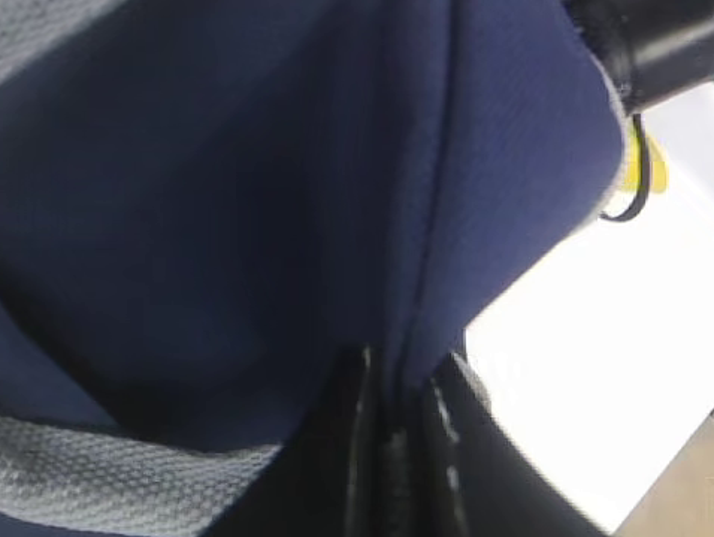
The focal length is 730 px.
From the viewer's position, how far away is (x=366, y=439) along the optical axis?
0.092 metres

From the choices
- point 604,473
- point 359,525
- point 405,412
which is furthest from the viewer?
point 604,473

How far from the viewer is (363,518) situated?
7.4 cm

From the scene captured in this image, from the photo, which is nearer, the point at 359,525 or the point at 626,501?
the point at 359,525

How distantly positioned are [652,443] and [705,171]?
0.178 metres

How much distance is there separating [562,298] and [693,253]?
109 mm

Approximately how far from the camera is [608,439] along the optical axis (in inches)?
15.79

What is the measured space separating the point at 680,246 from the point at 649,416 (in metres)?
0.107

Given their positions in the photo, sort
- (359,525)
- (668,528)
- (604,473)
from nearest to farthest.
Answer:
(359,525) → (604,473) → (668,528)

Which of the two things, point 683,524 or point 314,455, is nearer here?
point 314,455

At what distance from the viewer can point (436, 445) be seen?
0.089m

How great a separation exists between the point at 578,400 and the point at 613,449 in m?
0.033

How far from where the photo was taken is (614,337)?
41.3 cm

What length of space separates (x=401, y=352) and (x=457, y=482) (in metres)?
0.032

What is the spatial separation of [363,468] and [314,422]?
0.41 inches

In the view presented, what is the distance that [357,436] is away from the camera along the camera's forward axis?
0.090 metres

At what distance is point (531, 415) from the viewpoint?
38.3cm

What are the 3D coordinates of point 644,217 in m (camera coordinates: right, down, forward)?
(0.173, -0.031, 0.437)

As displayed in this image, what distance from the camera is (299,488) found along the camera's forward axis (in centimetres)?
8.0

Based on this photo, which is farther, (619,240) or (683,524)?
(683,524)

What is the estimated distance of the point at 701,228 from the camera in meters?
0.456

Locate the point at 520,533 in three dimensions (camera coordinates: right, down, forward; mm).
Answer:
(15, 24, 71)

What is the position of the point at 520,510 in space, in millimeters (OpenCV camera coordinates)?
(16, 24, 75)
